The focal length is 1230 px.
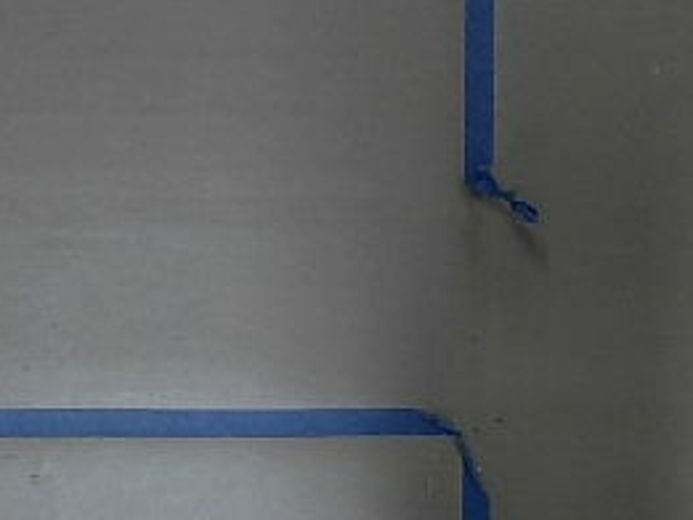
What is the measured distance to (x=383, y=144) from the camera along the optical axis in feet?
1.424

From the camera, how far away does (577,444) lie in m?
0.438

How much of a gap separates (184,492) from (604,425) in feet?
0.501

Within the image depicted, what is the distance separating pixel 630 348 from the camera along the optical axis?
43.6cm

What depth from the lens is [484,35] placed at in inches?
16.98

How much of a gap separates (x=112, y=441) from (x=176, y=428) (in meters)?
0.024

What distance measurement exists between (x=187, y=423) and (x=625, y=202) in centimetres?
17.4

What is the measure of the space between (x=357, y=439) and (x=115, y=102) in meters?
0.146

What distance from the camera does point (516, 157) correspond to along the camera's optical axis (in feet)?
1.422

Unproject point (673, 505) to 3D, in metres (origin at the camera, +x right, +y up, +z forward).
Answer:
(0.118, -0.089, 0.438)

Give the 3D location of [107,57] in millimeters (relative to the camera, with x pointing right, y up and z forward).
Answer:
(-83, 70, 434)

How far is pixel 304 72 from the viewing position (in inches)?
17.06

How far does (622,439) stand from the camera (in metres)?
0.438

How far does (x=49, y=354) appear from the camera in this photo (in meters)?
0.439

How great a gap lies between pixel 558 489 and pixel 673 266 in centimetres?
8.9

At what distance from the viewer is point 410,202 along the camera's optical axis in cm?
43.5

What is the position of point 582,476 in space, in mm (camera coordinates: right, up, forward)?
(85, -78, 438)

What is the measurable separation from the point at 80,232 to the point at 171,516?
0.107 metres
